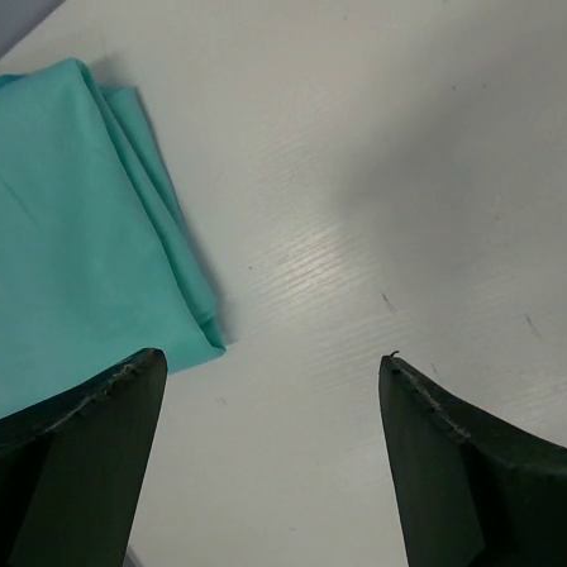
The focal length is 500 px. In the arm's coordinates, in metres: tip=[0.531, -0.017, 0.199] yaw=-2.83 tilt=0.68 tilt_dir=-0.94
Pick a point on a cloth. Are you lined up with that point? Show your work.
Cloth: at (39, 262)
Going straight down, the gripper lands at: (351, 270)
Gap right in the image ≈ -0.193 m
Gap up in the image ≈ 0.004 m
Image right, in the arm's axes = (cos(yaw), sin(yaw)) = (cos(-2.83), sin(-2.83)) = (-0.952, -0.307)
Image up, in the arm's axes = (-sin(yaw), cos(yaw)) = (0.307, -0.952)
Move = gap right × image right + gap up × image up = -0.193 × (-0.952, -0.307) + 0.004 × (0.307, -0.952) = (0.185, 0.055) m
New position = tip + move = (0.531, -0.017) + (0.185, 0.055) = (0.716, 0.038) m
Length of the move = √(0.185² + 0.055²) = 0.193 m
Lined up (within 0.02 m)? 0.193 ≥ 0.02, so no
